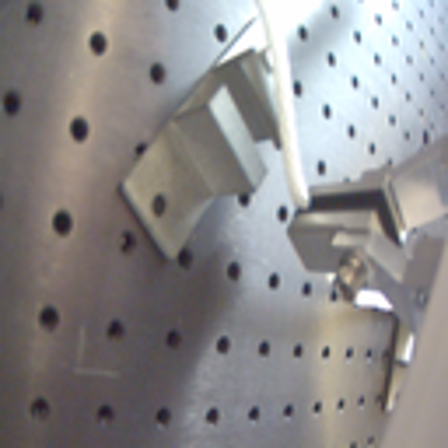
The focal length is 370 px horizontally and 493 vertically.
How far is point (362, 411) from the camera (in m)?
0.23
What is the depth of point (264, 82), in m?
0.13
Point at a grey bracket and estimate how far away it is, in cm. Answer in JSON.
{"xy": [208, 152], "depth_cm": 13.1}
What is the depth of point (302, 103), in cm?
18.2
